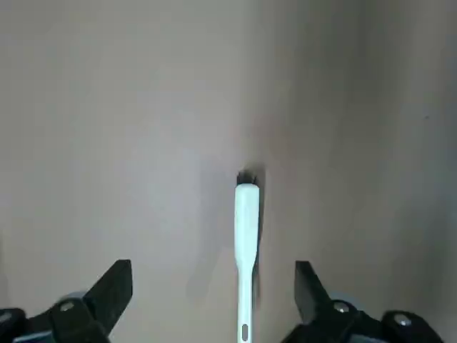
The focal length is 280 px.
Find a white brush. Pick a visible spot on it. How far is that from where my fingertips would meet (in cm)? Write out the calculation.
Where the fingertips would meet: pixel (215, 265), depth ~ 15.6 cm
White brush: pixel (246, 191), depth ~ 43.6 cm
Ahead = object depth - fingertip depth = 43.6 - 15.6 = 28.0 cm
Right of the fingertips ~ 3.5 cm
Down from the fingertips ~ -2.6 cm
Total distance = sqrt(ahead**2 + right**2 + down**2) = sqrt(28.0**2 + 3.5**2 + (-2.6)**2) = 28.3 cm
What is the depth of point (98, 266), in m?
0.525
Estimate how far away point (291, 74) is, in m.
0.444
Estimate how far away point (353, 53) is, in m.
0.435
